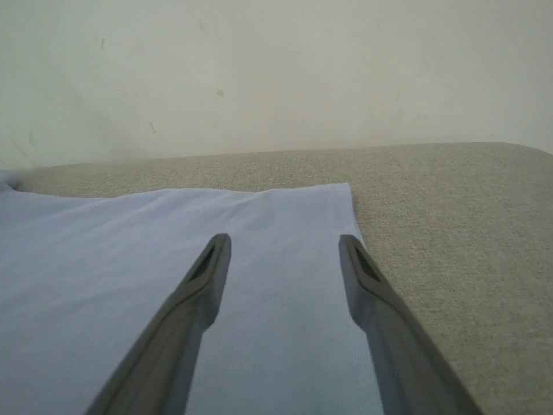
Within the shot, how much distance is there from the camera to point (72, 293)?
0.190m

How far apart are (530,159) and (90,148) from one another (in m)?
0.656

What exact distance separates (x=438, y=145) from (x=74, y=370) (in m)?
0.397

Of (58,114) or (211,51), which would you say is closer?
(211,51)

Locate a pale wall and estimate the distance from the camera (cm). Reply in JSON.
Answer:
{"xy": [288, 68], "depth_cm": 41.7}

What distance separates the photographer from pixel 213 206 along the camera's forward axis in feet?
0.794

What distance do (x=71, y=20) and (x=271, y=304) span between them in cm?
47.6

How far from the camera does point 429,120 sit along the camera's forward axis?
0.453 meters

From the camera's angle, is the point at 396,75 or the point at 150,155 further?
the point at 150,155

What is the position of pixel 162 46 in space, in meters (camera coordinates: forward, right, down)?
(0.406, -0.162, -0.230)

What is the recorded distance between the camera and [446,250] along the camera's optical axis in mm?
189

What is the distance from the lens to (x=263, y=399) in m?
0.132

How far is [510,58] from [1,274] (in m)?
0.632

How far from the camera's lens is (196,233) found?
21.9cm

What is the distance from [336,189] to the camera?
246 millimetres

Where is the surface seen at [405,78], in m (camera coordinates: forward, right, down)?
(0.416, 0.192, -0.193)

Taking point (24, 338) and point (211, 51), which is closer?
point (24, 338)

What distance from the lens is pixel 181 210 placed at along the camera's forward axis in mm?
243
